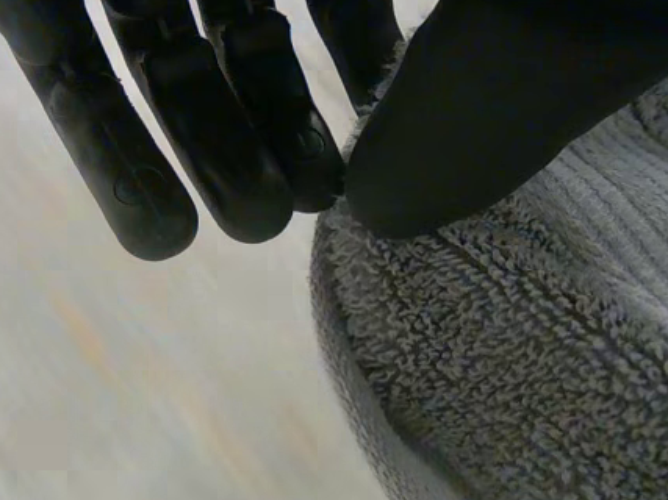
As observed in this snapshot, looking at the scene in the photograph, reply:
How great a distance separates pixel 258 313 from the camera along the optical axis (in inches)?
21.64

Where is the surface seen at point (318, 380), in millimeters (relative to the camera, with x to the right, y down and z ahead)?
(-14, 113, 529)

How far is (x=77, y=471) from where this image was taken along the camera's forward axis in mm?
497

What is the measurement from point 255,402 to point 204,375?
2.00 inches

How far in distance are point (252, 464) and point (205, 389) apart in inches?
2.93

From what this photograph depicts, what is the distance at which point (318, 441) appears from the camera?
0.511 metres

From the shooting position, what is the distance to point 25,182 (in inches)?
23.22

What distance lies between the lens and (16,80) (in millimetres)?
627

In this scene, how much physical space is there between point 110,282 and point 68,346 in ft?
0.219

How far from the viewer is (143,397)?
1.708 ft

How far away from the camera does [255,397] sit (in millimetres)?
523

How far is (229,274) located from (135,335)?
0.099 meters

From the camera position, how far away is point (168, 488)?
494mm

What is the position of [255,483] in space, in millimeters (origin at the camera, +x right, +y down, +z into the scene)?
(-64, 191, 497)

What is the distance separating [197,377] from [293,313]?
10.0 cm

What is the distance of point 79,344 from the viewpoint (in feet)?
1.756

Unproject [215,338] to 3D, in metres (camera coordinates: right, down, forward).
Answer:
(-0.105, 0.078, 0.540)
